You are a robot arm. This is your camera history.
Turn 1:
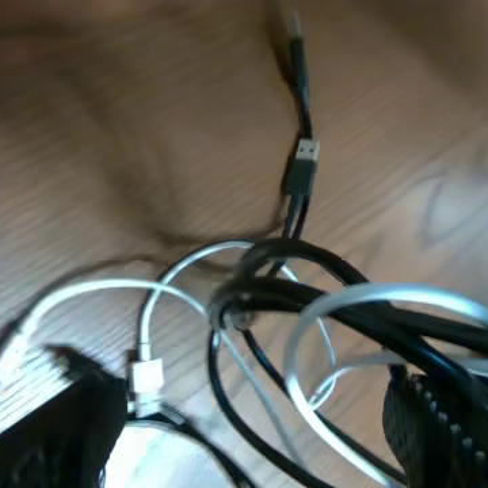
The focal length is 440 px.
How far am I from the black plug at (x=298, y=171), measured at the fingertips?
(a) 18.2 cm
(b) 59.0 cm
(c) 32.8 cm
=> (a) 18.2 cm
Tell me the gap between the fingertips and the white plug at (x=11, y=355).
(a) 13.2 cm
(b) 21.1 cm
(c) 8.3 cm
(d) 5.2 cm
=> (a) 13.2 cm
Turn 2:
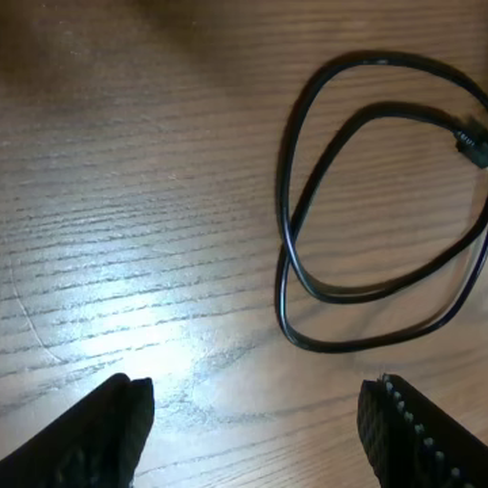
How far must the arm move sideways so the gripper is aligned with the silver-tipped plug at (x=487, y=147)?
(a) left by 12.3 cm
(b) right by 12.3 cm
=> (b) right by 12.3 cm
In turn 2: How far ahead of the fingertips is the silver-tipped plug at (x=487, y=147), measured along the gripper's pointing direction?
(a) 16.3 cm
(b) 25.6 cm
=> (a) 16.3 cm
